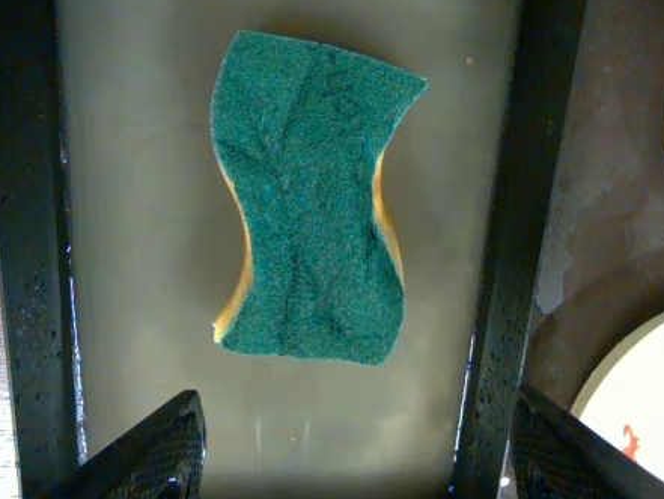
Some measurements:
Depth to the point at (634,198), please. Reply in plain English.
It's about 21.4cm away.
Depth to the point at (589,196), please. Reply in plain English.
It's about 21.3cm away.
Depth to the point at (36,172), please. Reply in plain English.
It's about 18.0cm away.
